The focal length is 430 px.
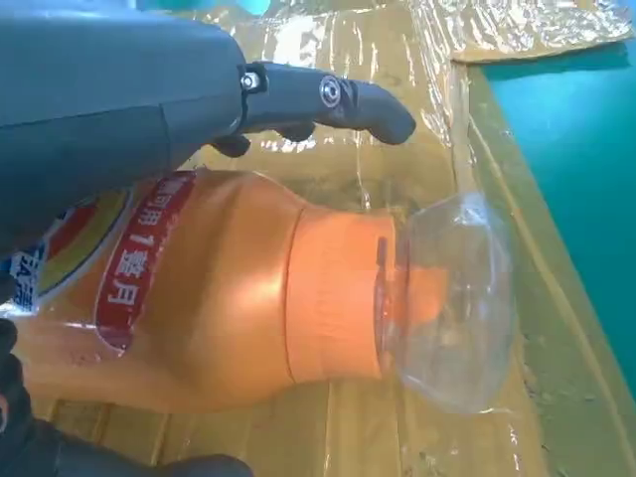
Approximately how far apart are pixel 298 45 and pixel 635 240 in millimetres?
261

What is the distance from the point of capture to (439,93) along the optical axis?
0.831ft

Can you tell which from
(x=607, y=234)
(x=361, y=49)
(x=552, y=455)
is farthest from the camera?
(x=361, y=49)

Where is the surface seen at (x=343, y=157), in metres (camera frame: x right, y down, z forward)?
(0.014, -0.044, 0.231)

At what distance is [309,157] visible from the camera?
9.26 inches

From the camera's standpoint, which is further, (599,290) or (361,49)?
(361,49)

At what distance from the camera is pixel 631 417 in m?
0.12

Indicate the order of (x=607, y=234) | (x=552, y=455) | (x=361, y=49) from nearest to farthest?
1. (x=552, y=455)
2. (x=607, y=234)
3. (x=361, y=49)

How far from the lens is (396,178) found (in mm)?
213

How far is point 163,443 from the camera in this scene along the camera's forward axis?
149 mm

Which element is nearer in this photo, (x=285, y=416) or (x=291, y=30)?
(x=285, y=416)

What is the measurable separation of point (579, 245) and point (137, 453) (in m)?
0.18

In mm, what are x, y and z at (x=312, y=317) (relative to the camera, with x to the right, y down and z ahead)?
(-2, 21, 113)

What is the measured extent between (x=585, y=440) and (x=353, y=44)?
282 millimetres

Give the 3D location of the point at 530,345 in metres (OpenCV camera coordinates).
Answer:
(0.073, 0.037, 0.145)

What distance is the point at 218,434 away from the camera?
0.15m

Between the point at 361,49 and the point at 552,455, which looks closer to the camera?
the point at 552,455

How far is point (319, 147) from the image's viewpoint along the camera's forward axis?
0.24m

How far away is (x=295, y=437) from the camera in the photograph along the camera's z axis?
0.14 metres

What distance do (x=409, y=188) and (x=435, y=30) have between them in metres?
0.16

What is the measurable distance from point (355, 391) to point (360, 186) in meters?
0.10

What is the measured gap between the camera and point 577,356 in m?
0.14

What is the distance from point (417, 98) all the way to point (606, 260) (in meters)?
0.14
